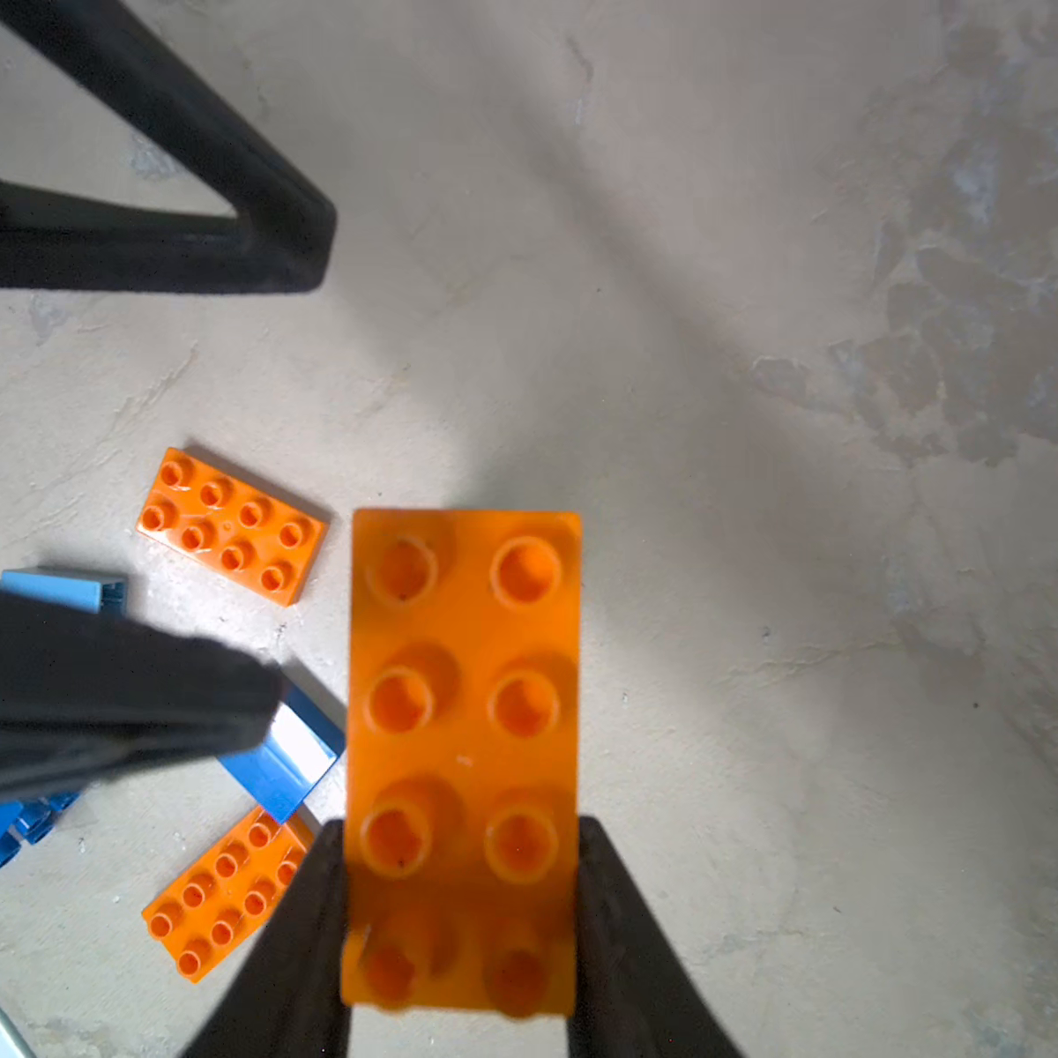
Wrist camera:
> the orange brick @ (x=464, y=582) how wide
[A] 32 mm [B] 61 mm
A
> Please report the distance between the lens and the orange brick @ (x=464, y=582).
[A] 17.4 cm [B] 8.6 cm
B
